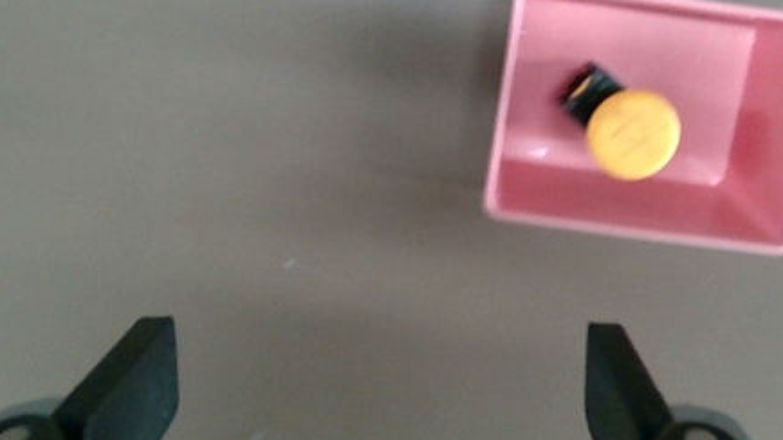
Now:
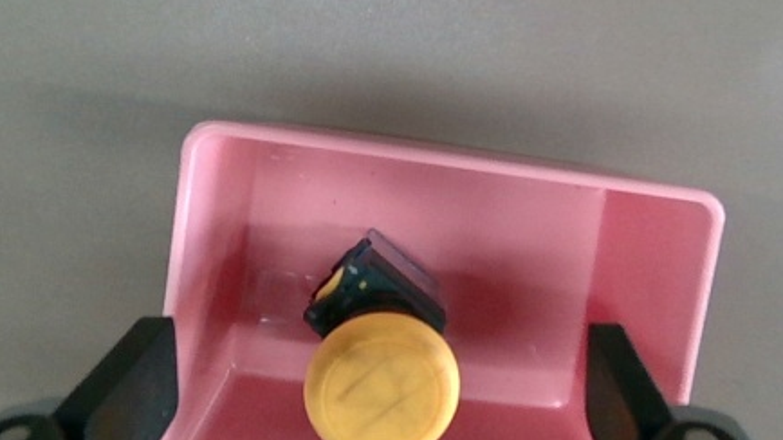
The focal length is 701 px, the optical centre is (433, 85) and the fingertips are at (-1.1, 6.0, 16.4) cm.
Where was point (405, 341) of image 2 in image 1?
[649, 105]
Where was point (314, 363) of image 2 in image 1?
[596, 118]
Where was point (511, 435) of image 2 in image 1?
[687, 196]
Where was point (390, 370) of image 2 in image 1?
[641, 121]
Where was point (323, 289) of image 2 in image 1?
[576, 91]
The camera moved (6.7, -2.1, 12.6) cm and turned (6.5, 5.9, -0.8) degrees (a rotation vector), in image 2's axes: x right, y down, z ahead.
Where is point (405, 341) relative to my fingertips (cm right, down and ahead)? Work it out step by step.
Match in image 1: (649, 105)
Lens distortion: small
Without the rotation = (649, 105) rotated by (-6.5, -5.9, 0.8) degrees = (573, 186)
Parallax in x = 573 - 405 = 168 px
Pixels from centre = 573 - 433 = 140 px
Depth = (focal length * move right - pixels from centre * move ahead) / parallax = (701 * 6.7 - 140 * 12.6) / 168 = (4696.7 - 1764) / 168 = 2932.7 / 168 = 17.5 cm
Right of the camera = (x - centre x) * depth / focal length = (405 - 433) * 17.5 / 701 = -0.7 cm
Down from the camera = (y - centre y) * depth / focal length = (341 - 85) * 17.5 / 701 = 6.4 cm
Offset = (right, down, depth) - fingertips = (-0.7, 6.4, 17.5) - (-1.1, 6.0, 16.4) = (0.4, 0.4, 1.1) cm
Between the fingers? maybe
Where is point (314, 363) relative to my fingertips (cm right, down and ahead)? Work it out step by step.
Match in image 1: (596, 118)
Lens distortion: small
Without the rotation = (596, 118) rotated by (-6.5, -5.9, 0.8) degrees = (522, 199)
Parallax in x = 522 - 314 = 208 px
Pixels from centre = 522 - 433 = 89 px
Depth = (focal length * move right - pixels from centre * move ahead) / parallax = (701 * 6.7 - 89 * 12.6) / 208 = (4696.7 - 1121.4) / 208 = 3575.3 / 208 = 17.2 cm
Right of the camera = (x - centre x) * depth / focal length = (314 - 433) * 17.2 / 701 = -2.9 cm
Down from the camera = (y - centre y) * depth / focal length = (363 - 85) * 17.2 / 701 = 6.8 cm
Offset = (right, down, depth) - fingertips = (-2.9, 6.8, 17.2) - (-1.1, 6.0, 16.4) = (-1.8, 0.8, 0.8) cm
Between the fingers? maybe
